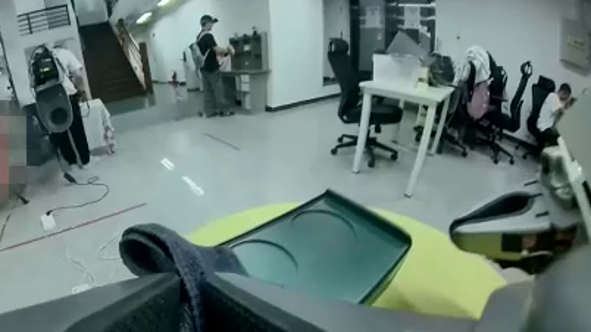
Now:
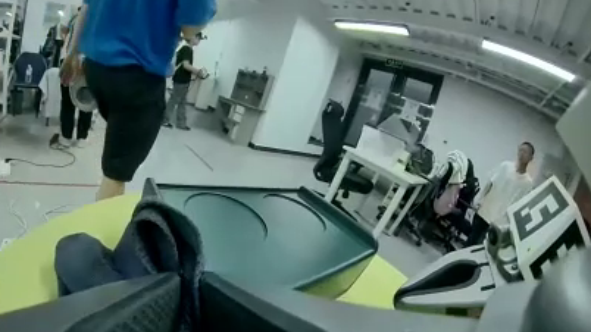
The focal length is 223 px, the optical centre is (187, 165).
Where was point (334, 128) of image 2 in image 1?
[344, 66]
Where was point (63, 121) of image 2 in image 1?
[84, 155]
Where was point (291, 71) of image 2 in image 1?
[281, 21]
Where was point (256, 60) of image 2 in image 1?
[243, 24]
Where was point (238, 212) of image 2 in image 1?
[270, 255]
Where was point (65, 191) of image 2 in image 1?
[111, 222]
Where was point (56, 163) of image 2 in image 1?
[93, 199]
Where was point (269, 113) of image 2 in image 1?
[275, 71]
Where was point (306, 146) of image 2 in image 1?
[322, 89]
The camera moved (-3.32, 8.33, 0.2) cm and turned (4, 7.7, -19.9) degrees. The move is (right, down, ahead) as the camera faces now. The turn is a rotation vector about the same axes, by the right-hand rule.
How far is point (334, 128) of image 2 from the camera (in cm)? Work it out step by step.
Match in image 1: (344, 66)
Lens distortion: too large to triangulate
Depth by eye ≈ 202.7 cm
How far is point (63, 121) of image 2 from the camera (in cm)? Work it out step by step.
Match in image 1: (84, 155)
Lens distortion: too large to triangulate
Depth by eye ≈ 199.0 cm
